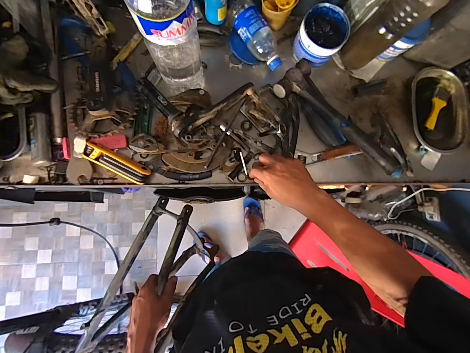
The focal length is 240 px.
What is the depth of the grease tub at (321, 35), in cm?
53.9
